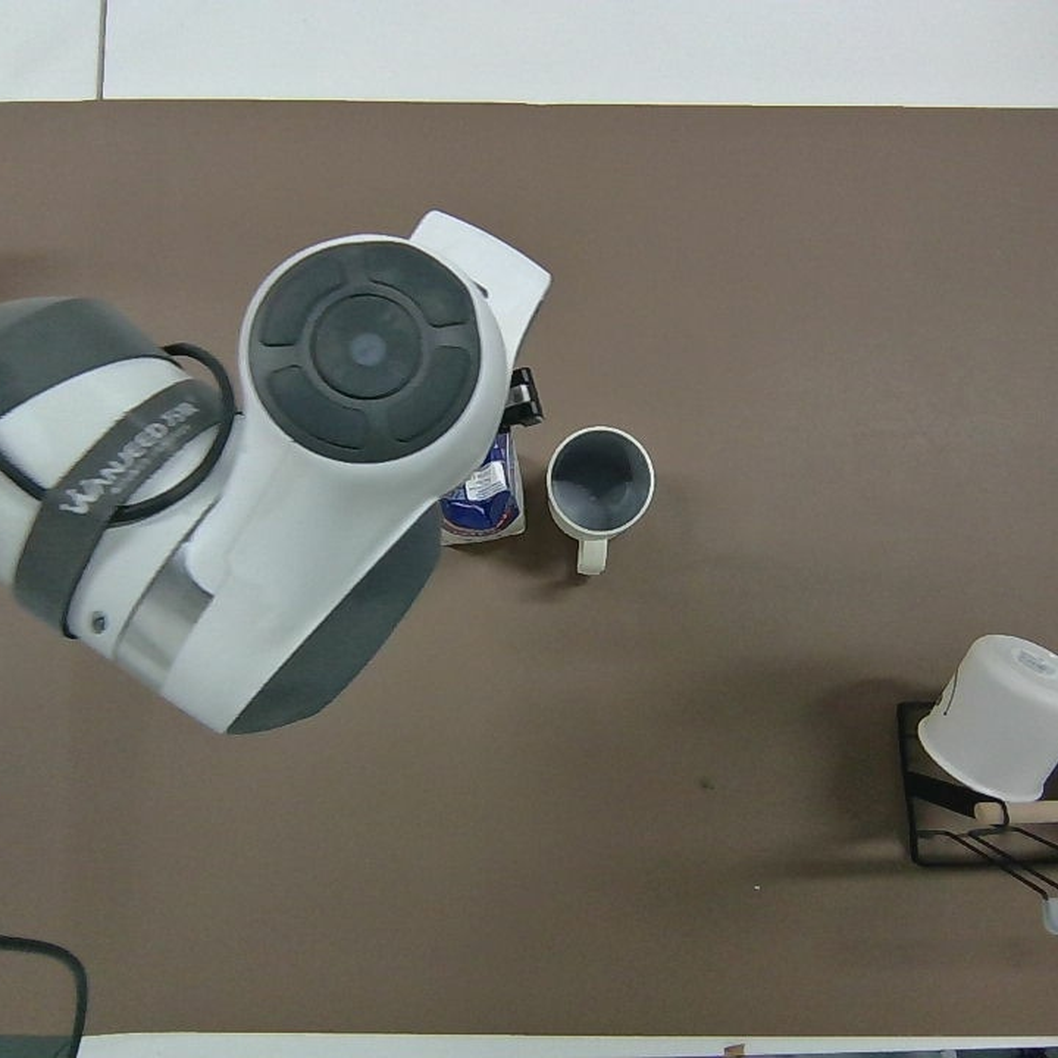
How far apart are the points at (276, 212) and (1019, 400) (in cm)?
66.7
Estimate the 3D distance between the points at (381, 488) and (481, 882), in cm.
60.2
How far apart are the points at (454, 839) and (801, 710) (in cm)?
30.8
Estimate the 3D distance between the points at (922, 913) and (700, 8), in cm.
81.0
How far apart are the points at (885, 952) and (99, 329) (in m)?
0.768
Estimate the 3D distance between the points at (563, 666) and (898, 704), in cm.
28.1
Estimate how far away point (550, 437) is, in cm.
86.9
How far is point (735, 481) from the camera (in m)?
0.860
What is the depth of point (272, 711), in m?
0.339
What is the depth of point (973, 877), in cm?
82.0
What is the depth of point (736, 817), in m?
0.833
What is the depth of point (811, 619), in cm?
84.8
